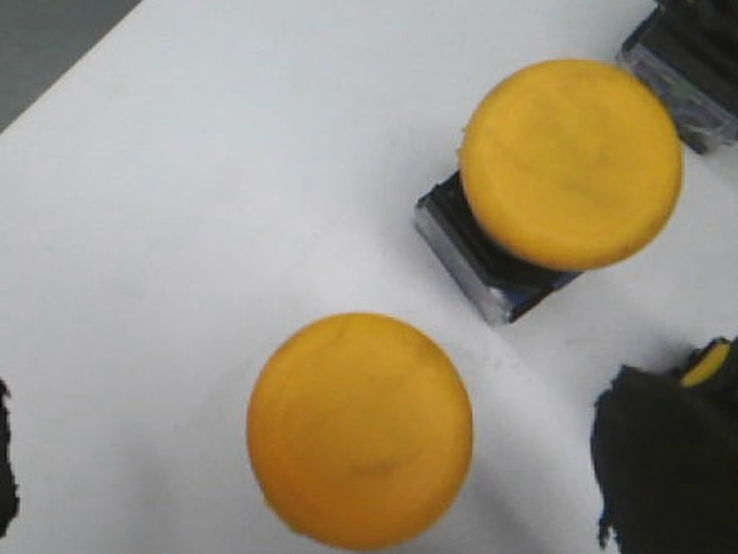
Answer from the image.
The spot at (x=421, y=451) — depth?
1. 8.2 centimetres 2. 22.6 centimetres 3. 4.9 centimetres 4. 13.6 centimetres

4.

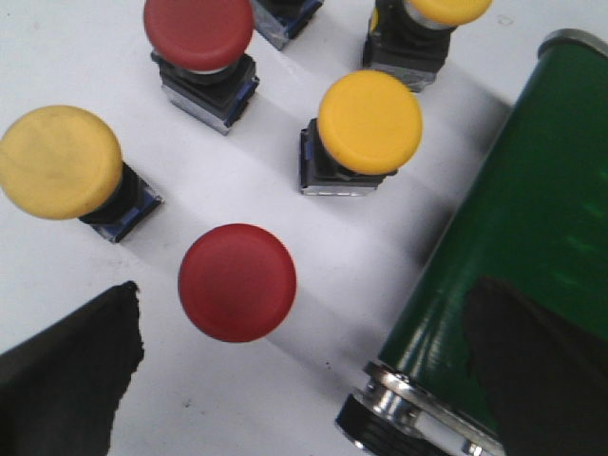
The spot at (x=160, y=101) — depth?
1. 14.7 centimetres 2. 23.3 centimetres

2.

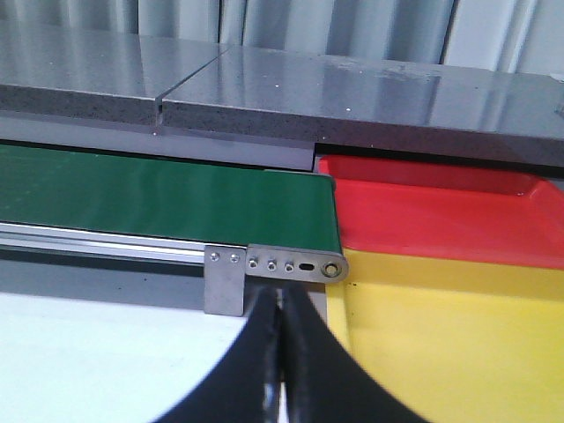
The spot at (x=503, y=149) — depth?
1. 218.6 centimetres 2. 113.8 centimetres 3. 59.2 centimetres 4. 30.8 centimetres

3.

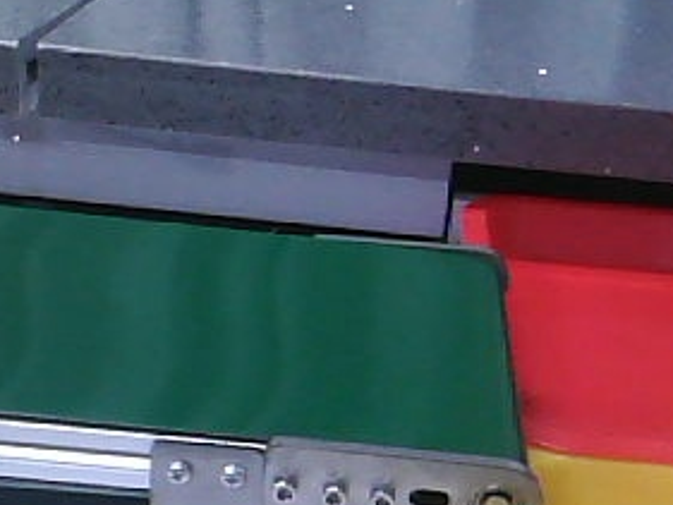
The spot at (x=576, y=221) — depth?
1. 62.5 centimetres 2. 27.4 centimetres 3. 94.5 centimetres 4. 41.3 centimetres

1.

